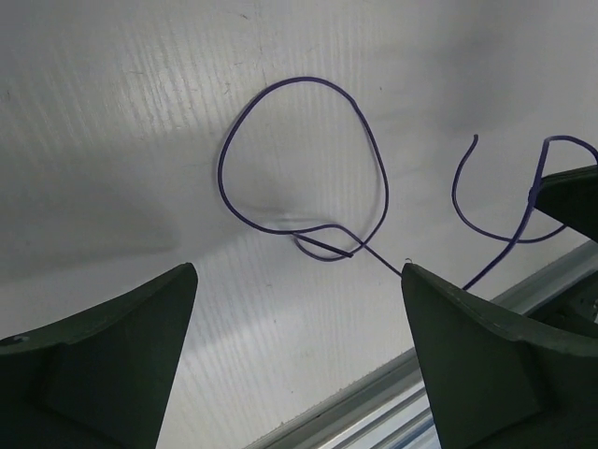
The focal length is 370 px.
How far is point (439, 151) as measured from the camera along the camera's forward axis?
0.21 metres

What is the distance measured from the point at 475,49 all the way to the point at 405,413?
0.27 m

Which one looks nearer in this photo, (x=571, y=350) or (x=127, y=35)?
(x=571, y=350)

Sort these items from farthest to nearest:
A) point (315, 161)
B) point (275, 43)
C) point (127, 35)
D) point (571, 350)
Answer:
point (315, 161) > point (275, 43) > point (127, 35) > point (571, 350)

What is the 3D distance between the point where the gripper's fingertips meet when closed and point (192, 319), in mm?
57

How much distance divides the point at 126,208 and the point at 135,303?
2.24 inches

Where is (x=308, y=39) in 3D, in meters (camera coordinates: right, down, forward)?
(0.008, -0.084, 0.155)

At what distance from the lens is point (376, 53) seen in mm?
172

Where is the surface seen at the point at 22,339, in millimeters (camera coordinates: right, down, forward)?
(-57, 22, 79)

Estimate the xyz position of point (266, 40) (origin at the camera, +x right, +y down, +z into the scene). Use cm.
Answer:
(-0.9, -7.9, 14.7)

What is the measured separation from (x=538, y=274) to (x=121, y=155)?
0.36m

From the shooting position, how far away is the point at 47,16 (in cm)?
11.5

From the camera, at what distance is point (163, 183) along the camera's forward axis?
0.15 m

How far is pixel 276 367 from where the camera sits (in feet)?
0.69

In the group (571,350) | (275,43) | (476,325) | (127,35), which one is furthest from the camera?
(275,43)

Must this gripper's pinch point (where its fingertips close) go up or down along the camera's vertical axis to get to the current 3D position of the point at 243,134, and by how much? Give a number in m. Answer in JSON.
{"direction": "up", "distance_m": 0.060}

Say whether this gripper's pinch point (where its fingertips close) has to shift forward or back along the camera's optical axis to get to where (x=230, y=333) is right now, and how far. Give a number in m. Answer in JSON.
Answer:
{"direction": "forward", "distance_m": 0.039}

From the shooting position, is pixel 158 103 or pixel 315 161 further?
pixel 315 161

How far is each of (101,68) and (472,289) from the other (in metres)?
0.28

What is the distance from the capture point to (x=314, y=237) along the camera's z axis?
19.2 centimetres

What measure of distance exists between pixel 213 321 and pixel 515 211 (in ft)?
0.78

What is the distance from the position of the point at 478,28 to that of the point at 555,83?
0.09m

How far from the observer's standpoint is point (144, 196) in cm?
14.7

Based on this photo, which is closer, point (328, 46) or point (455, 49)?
point (328, 46)

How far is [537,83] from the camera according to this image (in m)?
0.23

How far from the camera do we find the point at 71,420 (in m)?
0.07

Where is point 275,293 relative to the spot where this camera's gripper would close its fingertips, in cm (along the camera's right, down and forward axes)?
(-0.6, 1.3, 4.3)
